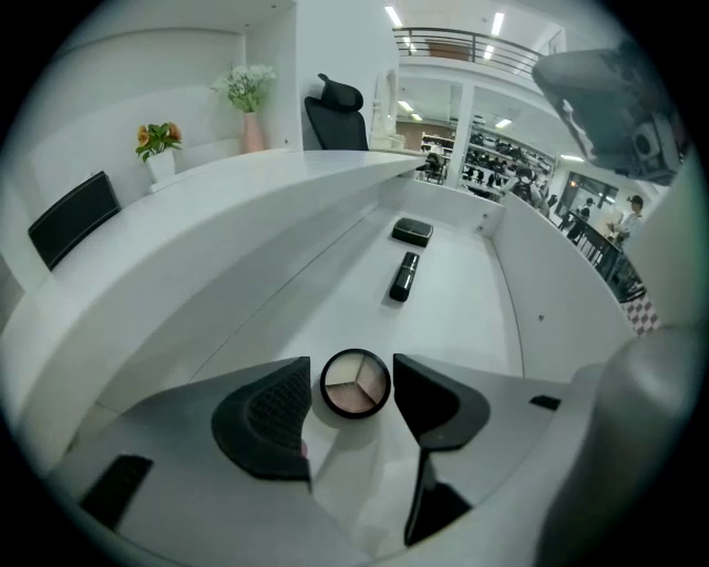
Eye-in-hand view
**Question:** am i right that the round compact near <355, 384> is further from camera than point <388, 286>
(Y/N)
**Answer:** N

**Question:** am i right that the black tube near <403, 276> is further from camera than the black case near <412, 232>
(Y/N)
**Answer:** N

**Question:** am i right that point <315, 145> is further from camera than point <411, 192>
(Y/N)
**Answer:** Y

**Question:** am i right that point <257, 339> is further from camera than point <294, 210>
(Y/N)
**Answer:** Y

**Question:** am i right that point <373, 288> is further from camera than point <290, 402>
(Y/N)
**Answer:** Y

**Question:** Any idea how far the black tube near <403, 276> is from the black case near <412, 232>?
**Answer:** 11.8 cm

